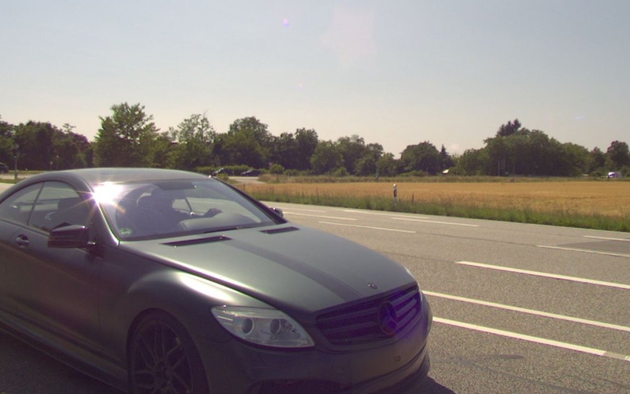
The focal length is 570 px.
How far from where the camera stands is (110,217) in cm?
605

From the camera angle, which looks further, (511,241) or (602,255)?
(511,241)

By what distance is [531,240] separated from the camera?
506 inches

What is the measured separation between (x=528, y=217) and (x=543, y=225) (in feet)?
2.26

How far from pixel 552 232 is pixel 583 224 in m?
2.55

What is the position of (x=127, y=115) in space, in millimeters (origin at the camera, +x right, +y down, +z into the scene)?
(-17028, -7202, 51506)

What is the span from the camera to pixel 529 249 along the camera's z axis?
34.8 ft

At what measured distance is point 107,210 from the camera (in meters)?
6.04

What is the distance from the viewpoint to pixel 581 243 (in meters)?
12.3

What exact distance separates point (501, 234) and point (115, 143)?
4293cm

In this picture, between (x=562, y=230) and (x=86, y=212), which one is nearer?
(x=86, y=212)

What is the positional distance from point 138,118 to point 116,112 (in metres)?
2.48

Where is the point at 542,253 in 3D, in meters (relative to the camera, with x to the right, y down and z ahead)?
(3.88, 0.93, 9.92)

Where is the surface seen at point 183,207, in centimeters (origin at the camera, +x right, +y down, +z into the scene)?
(-130, 10, 571)

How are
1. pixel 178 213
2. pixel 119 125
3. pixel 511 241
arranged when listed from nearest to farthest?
pixel 178 213
pixel 511 241
pixel 119 125

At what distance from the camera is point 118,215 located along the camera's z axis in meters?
6.13

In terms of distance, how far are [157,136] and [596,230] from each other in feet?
145

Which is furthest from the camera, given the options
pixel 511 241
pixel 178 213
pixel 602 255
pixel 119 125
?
pixel 119 125

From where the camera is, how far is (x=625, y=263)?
8934 millimetres

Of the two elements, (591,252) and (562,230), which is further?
(562,230)

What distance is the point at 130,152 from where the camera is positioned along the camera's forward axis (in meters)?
50.1

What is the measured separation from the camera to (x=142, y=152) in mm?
53961

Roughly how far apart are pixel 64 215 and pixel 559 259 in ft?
24.6
